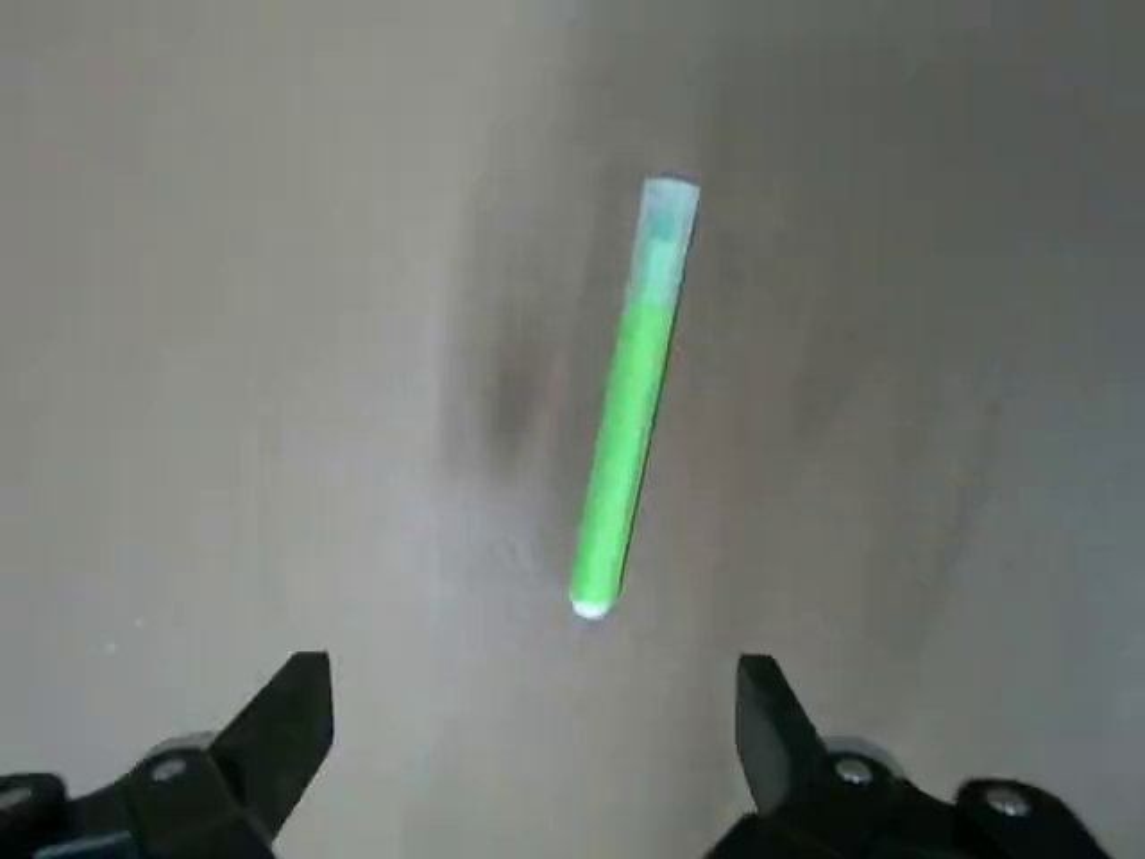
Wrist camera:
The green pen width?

1.6cm.

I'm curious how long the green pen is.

13.3cm.

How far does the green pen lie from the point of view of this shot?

19.1cm.

